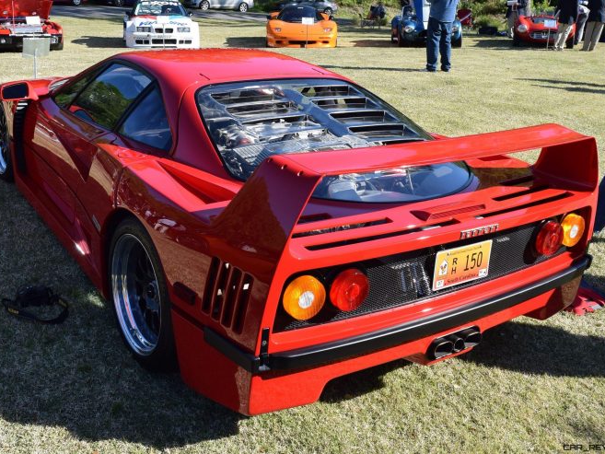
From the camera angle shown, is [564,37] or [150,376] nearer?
[150,376]

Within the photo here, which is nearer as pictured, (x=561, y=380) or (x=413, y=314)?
(x=413, y=314)

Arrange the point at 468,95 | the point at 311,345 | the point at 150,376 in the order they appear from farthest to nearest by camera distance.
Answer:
the point at 468,95
the point at 150,376
the point at 311,345

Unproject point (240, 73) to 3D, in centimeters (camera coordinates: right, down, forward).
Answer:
(-31, -76, 329)

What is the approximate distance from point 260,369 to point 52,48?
13361 millimetres

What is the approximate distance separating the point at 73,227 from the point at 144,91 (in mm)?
797

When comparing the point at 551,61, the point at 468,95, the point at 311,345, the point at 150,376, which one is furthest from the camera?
the point at 551,61

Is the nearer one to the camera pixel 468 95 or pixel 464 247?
pixel 464 247

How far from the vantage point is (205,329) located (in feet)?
7.44

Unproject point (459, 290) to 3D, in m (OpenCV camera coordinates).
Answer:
(0.58, 0.24, 2.49)

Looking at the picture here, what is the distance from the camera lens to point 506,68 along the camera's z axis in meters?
13.7

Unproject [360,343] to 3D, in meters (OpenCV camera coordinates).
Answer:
(0.19, 0.39, 2.23)

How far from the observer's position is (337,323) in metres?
2.24

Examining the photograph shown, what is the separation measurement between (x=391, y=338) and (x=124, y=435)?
1055 mm

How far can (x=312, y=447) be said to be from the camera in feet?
8.04

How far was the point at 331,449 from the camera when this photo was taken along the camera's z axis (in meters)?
2.44

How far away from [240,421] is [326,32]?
14.5 metres

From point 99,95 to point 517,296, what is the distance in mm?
2380

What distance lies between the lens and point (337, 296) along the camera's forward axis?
2.17 metres

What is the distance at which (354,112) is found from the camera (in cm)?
337

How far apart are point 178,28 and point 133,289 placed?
11.9 m

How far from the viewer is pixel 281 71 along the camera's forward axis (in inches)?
135

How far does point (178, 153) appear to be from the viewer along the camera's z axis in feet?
9.41
